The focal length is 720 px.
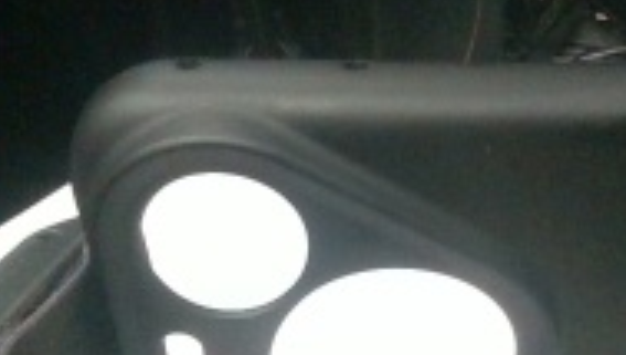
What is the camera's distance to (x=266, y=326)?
8.1 centimetres

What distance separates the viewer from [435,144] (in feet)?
0.237

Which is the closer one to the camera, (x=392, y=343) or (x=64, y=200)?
(x=392, y=343)

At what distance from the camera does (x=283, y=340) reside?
8.2 centimetres

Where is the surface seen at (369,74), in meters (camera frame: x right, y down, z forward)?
(0.006, -0.011, 0.075)

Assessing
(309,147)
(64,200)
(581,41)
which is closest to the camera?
(309,147)

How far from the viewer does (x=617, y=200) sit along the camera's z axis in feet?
0.242

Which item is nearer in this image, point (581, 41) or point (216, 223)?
point (216, 223)

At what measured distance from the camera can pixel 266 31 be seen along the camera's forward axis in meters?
1.602

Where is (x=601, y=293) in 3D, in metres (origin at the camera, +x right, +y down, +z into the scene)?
(0.032, 0.013, 0.078)

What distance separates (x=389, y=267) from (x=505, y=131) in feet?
0.061

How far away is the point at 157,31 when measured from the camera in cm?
148.8

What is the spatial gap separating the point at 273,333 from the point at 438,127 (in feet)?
0.099

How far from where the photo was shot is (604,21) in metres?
2.118

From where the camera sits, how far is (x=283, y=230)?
7.5 centimetres

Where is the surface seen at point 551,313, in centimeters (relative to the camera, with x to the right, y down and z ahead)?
(2.7, 1.5, 7.9)

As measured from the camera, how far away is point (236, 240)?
0.076 metres

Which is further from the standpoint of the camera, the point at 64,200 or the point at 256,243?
the point at 64,200

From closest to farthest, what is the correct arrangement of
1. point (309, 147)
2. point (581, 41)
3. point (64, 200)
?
1. point (309, 147)
2. point (64, 200)
3. point (581, 41)

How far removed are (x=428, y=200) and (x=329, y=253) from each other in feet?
0.039

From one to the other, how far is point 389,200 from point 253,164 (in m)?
0.014

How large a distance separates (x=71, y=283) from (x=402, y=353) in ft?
0.125
